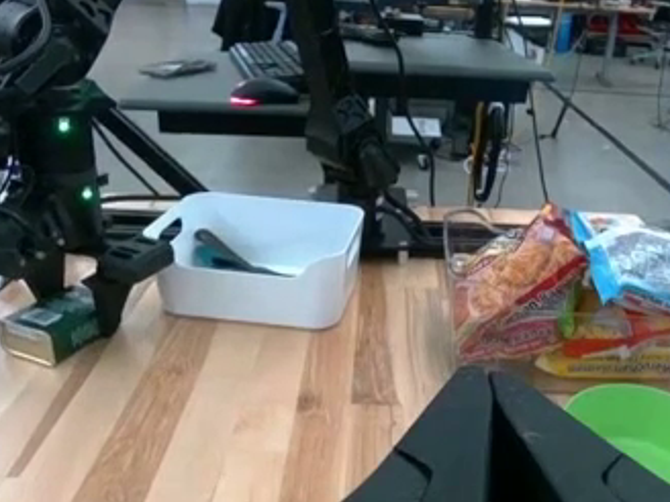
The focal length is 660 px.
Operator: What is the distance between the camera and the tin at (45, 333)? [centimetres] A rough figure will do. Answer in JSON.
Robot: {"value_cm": 59}
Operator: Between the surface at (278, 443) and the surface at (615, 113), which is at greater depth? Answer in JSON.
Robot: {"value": "surface at (615, 113)"}
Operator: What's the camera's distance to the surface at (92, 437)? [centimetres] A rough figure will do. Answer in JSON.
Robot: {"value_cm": 51}
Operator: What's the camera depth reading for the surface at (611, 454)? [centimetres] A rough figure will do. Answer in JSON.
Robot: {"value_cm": 7}
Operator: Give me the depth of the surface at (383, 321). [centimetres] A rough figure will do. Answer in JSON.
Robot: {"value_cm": 66}
